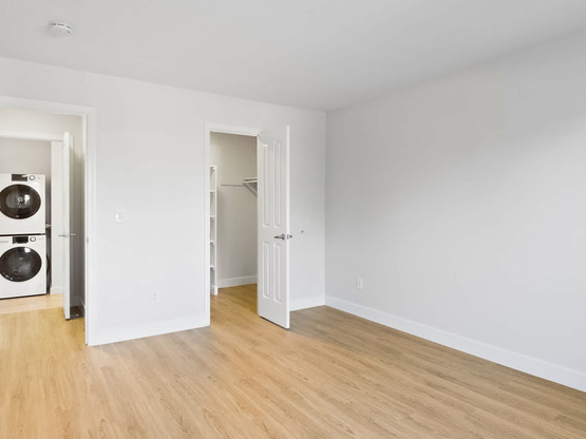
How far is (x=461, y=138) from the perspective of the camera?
3505 mm

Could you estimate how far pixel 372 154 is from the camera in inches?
176

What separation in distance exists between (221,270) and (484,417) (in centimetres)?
444

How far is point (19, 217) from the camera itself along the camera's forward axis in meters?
5.63

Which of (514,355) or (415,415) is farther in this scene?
(514,355)

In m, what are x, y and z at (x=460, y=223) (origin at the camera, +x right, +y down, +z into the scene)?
(1.49, 0.03, 3.53)

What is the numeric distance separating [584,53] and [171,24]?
2.80m

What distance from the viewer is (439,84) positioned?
145 inches

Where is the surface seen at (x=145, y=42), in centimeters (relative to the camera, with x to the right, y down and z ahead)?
(-108, -129, 297)

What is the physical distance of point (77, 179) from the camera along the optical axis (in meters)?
5.24

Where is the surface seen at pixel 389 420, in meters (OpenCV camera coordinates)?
(0.57, 1.19, 2.37)

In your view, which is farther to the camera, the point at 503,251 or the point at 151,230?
the point at 151,230

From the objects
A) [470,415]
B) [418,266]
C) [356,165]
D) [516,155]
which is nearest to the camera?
[470,415]

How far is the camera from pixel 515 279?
10.2 ft

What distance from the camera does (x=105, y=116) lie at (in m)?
3.73

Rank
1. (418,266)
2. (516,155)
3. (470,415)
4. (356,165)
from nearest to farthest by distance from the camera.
(470,415)
(516,155)
(418,266)
(356,165)

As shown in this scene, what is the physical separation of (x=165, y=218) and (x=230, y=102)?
144 cm

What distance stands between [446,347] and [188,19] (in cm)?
335

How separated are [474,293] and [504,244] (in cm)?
52

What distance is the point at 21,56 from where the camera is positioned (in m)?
3.29

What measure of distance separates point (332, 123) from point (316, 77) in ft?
4.47

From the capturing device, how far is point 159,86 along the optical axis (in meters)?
3.98

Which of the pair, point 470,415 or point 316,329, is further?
point 316,329
